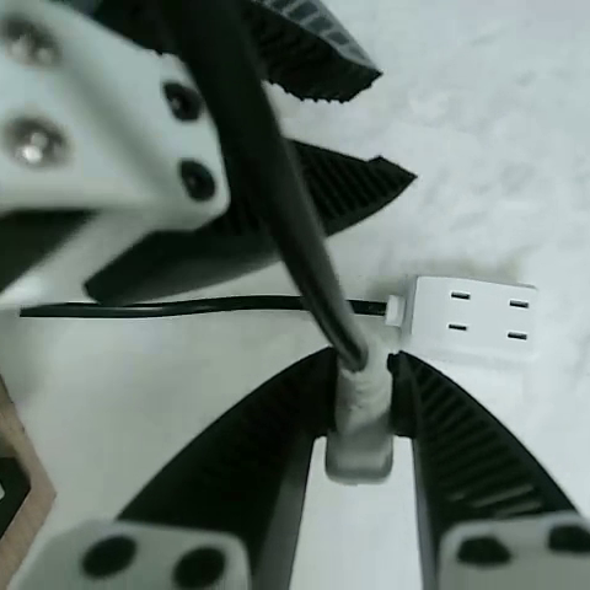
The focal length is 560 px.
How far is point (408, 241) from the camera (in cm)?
22.8
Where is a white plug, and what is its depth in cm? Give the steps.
Location: (450, 318)
Opposite edges: (388, 312), (532, 327)
Size in the image = √((532 - 388)² + (327 - 312)²) = 145 px
Real size ≈ 5.4 cm
Distance = focal length · real size / size in the image = 560 · 5.4 / 145 = 20.9 cm
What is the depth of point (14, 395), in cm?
19.8
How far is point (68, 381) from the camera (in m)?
0.200
